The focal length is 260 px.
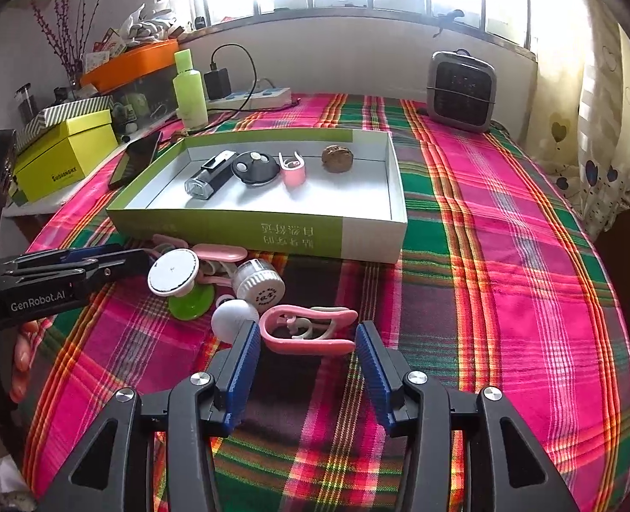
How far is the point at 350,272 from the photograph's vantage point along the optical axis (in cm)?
16.6

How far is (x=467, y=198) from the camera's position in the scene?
21.8 centimetres

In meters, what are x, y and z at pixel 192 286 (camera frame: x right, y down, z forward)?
(-0.070, 0.017, 0.139)

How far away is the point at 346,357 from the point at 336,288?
0.04 metres

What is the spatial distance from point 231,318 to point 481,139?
1.440 ft

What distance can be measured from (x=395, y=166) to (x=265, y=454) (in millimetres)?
206

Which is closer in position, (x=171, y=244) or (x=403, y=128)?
(x=171, y=244)

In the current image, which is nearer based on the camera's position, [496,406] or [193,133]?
[496,406]

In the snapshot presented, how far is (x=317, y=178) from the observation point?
24.0 cm

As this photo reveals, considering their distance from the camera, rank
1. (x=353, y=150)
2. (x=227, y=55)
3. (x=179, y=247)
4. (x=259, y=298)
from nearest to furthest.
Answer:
(x=259, y=298), (x=179, y=247), (x=353, y=150), (x=227, y=55)

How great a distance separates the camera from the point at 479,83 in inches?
11.25

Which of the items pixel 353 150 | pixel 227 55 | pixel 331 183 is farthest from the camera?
pixel 227 55

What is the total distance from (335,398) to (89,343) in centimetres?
17.5

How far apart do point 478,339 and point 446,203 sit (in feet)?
0.42

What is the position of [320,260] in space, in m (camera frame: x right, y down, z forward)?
(0.004, 0.003, 0.174)

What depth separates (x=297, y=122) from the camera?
0.36 m

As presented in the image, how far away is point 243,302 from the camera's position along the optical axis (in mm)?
129

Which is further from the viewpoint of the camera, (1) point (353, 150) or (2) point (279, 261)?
(1) point (353, 150)

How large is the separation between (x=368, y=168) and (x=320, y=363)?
0.20 meters

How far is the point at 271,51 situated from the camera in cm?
50.4

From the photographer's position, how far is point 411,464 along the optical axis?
4.4 centimetres

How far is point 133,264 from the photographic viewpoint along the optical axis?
152 millimetres

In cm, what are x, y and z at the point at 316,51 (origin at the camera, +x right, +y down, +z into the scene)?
(0.9, -49.2, 49.1)
